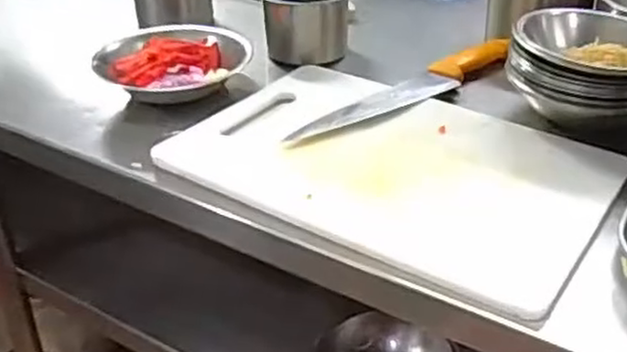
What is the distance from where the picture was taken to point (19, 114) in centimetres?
161.9

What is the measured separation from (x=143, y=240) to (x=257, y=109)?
419 millimetres

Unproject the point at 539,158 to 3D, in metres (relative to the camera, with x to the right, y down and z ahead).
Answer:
(0.223, -0.017, 0.700)

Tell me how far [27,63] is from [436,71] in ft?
3.450

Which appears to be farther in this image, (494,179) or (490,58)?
(490,58)

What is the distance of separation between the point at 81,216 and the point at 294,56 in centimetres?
61.9

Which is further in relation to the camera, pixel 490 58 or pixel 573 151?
pixel 490 58

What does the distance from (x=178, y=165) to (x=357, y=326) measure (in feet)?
1.119

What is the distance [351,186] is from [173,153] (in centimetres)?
17.7

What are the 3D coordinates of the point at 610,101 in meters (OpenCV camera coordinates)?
(0.303, -0.076, 0.710)

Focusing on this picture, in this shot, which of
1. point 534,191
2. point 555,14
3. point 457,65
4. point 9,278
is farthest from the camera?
point 9,278

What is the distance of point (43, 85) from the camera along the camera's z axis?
1.618 meters

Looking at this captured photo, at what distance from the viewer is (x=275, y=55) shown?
922 mm

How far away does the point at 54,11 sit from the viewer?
1561 mm

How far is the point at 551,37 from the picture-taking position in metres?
0.758

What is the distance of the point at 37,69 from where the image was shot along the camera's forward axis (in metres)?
1.600

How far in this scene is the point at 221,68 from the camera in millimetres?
880

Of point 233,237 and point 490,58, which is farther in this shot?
point 490,58

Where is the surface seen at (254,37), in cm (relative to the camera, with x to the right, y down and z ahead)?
(-8.1, -20.0, 104.2)

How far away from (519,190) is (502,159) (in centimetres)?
4.8

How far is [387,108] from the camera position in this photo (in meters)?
0.788

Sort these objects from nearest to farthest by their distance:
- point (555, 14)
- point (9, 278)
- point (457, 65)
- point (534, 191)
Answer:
point (534, 191) → point (555, 14) → point (457, 65) → point (9, 278)

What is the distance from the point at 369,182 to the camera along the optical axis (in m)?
0.697
